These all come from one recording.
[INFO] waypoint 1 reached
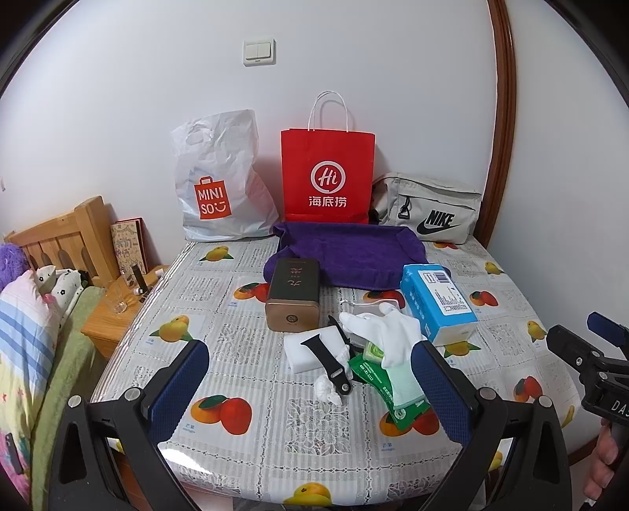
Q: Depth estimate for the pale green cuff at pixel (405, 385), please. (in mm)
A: 267 mm.
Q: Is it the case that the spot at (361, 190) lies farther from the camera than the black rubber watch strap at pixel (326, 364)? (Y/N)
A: Y.
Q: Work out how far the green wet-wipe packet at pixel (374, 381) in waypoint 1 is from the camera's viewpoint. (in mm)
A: 287 mm.
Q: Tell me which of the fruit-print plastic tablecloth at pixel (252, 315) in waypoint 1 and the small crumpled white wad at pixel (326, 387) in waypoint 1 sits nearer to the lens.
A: The small crumpled white wad.
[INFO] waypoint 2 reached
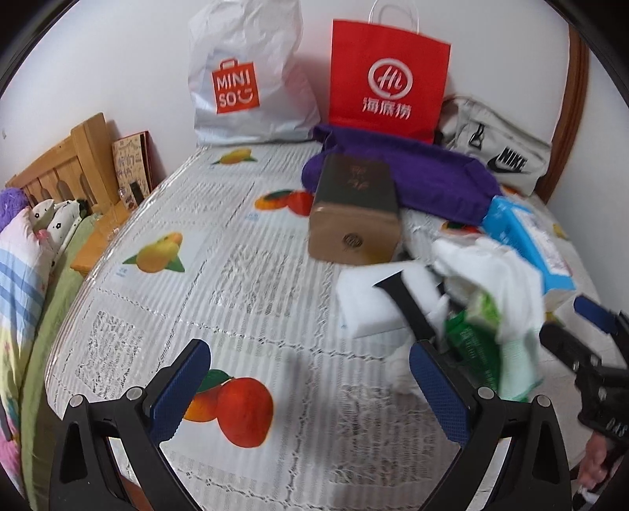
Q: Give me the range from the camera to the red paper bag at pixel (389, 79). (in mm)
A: 328 mm.
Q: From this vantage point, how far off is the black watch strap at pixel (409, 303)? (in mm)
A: 171 mm.
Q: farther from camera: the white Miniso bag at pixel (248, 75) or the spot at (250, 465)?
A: The white Miniso bag at pixel (248, 75).
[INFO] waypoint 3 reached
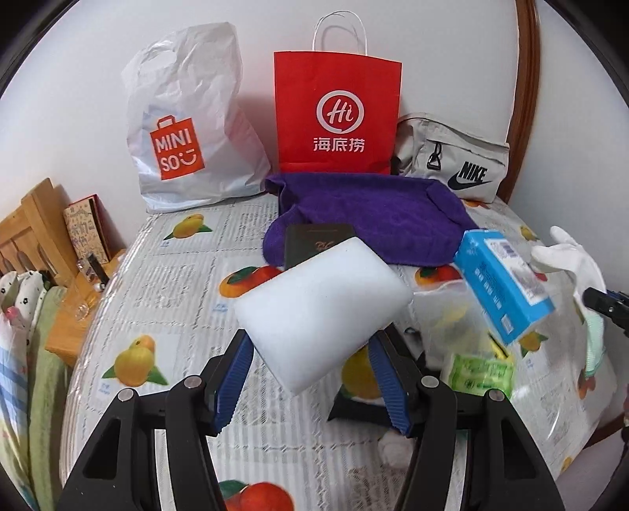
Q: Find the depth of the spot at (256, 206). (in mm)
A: 407 mm.
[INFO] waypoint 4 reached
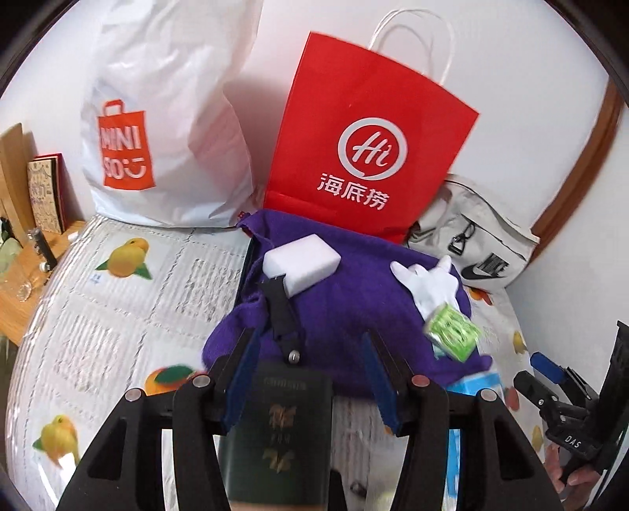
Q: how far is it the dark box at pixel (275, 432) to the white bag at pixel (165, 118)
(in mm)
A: 265 mm.
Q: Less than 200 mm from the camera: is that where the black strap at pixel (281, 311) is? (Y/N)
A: N.
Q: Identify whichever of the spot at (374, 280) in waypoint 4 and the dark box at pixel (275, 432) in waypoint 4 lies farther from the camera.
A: The spot at (374, 280) in waypoint 4.
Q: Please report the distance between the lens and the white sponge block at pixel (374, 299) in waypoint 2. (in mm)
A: 172 mm.
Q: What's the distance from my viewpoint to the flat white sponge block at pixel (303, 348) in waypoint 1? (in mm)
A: 315 mm.
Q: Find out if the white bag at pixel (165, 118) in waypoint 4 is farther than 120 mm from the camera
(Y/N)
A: Y.
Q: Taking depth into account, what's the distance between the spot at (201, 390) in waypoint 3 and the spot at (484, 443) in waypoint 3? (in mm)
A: 95 mm.
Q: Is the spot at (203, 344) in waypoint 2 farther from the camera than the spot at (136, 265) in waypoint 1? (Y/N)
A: N.
